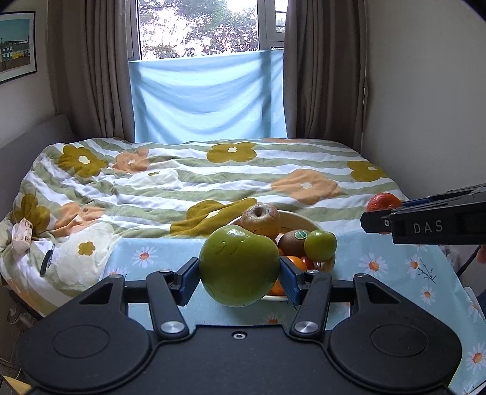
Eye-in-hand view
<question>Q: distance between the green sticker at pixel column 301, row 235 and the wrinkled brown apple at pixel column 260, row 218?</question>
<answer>approximately 0.074 m</answer>
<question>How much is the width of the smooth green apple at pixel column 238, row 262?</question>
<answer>approximately 0.048 m</answer>
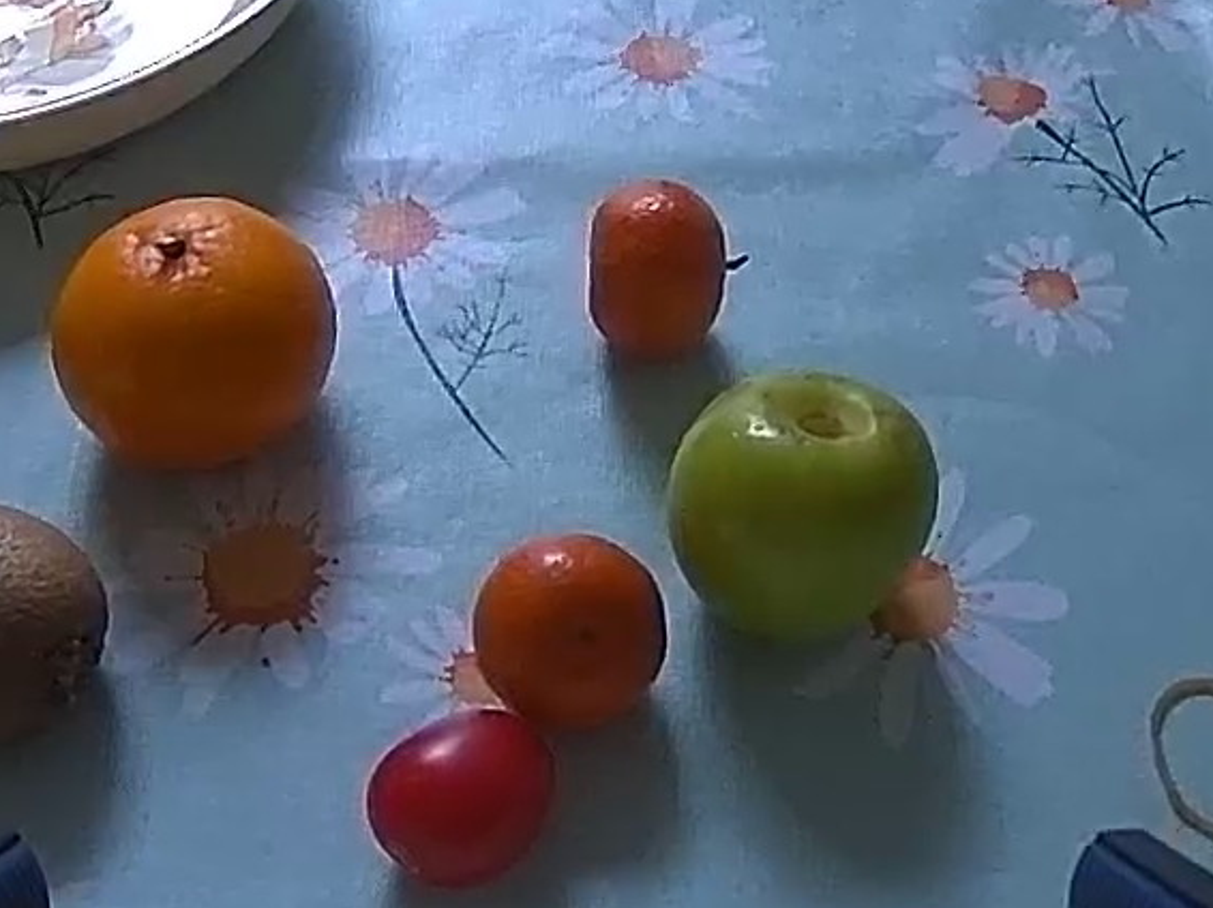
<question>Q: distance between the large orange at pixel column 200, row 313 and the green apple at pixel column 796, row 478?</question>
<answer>approximately 0.122 m</answer>
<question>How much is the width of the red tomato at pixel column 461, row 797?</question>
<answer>approximately 0.034 m</answer>
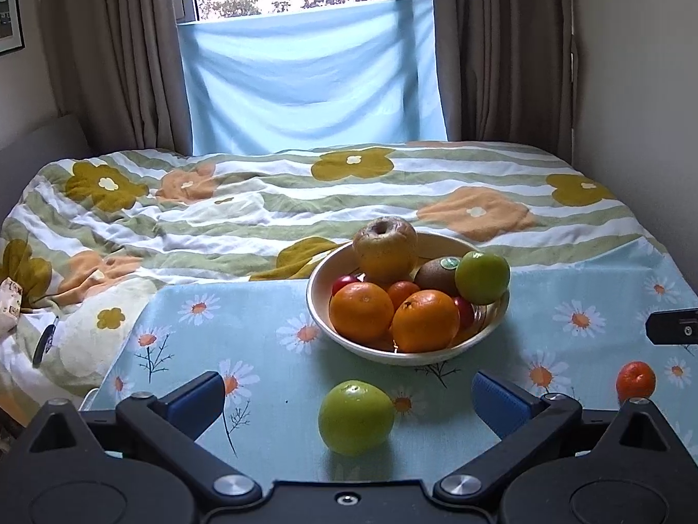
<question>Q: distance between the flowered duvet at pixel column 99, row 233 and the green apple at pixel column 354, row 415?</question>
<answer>approximately 1.072 m</answer>
